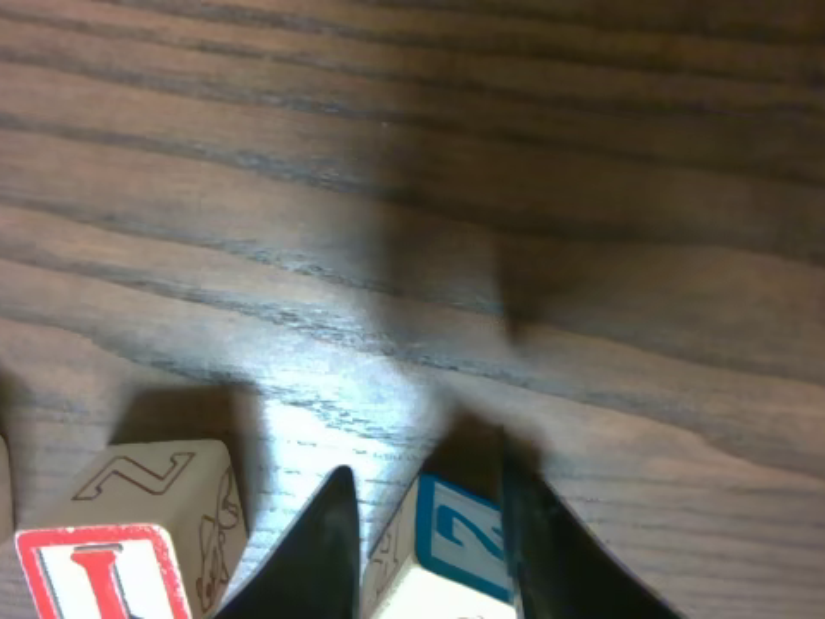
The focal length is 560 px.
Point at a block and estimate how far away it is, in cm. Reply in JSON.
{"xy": [133, 547], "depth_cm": 9.9}
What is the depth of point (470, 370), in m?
0.120
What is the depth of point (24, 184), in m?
0.113
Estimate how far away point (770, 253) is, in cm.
11.0
